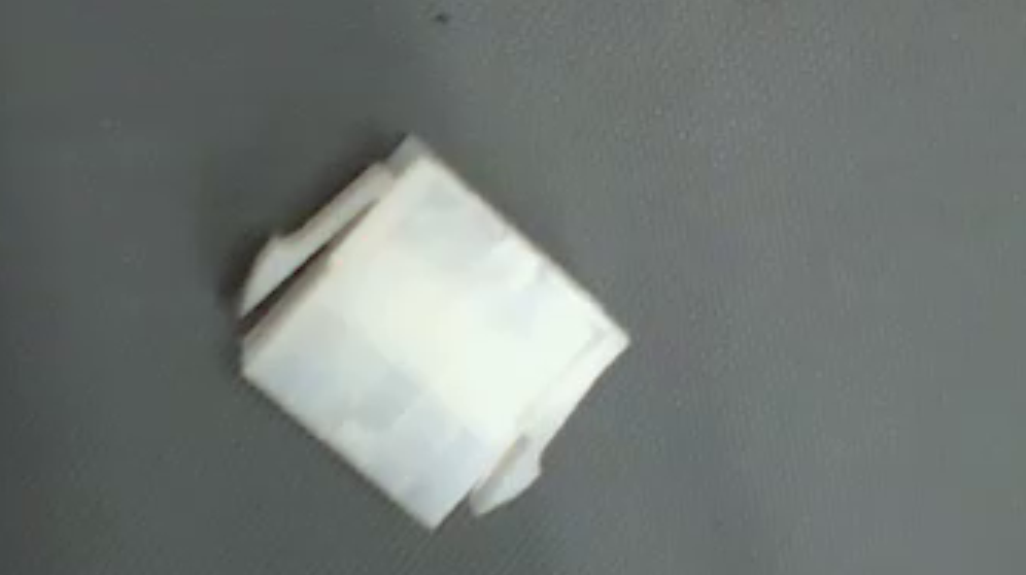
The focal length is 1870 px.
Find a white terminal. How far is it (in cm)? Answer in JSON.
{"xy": [431, 332], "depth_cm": 16.1}
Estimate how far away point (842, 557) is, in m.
0.182
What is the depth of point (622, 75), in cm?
16.8
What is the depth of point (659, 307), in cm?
17.4
